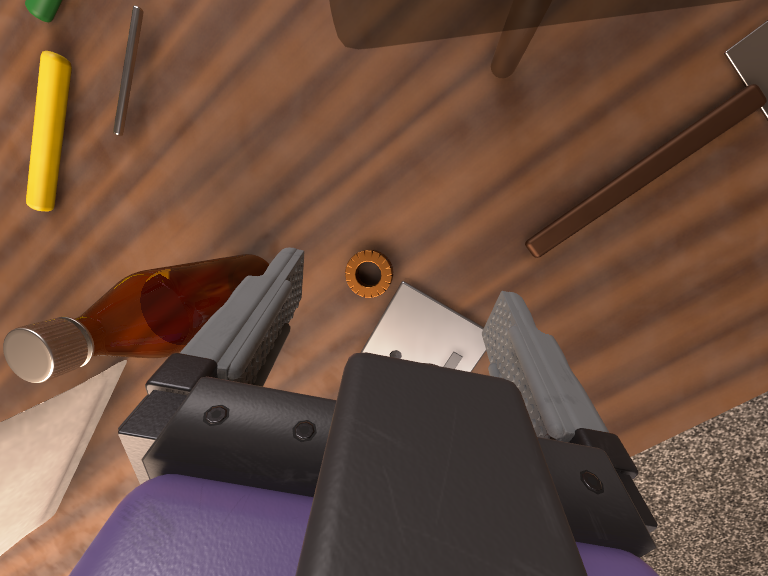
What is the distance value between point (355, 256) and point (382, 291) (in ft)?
0.157

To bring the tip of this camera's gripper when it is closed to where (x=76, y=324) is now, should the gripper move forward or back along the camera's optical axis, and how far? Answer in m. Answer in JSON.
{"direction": "forward", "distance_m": 0.028}

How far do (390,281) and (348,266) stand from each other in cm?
4.9

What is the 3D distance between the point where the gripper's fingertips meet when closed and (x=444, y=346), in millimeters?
217

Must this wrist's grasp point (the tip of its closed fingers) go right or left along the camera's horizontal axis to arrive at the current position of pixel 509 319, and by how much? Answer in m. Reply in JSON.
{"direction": "right", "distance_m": 0.047}

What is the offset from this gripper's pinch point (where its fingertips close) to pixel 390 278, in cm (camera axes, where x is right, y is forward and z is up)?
(0.0, 18.5, 1.3)

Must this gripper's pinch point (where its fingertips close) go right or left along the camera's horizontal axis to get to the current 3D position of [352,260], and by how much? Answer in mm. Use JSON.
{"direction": "left", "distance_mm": 41}

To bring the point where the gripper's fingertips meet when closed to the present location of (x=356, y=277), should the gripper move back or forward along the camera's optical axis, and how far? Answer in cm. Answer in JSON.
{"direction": "forward", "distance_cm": 19.2}

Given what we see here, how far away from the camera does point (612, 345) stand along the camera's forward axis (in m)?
0.336

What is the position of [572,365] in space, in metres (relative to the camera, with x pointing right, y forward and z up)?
(0.205, 0.346, -0.084)

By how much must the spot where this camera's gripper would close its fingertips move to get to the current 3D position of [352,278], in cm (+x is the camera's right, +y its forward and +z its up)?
(-4.2, 19.1, 1.3)

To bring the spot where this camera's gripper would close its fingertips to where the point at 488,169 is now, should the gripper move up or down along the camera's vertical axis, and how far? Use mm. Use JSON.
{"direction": "up", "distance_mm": 122}

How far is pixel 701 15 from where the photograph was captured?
0.893ft

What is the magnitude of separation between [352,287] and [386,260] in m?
0.049

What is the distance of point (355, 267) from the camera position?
1.136 feet

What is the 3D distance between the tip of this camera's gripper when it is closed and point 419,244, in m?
0.196

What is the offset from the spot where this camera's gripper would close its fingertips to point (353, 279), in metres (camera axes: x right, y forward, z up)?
(-0.041, 0.191, 0.012)

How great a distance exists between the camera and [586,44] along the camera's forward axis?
0.288 m

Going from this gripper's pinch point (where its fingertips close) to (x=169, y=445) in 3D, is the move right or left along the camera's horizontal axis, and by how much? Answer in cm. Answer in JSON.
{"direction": "left", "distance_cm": 4.6}

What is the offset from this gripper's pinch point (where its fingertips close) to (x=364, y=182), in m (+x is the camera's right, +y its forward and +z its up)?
(-0.028, 0.183, 0.116)
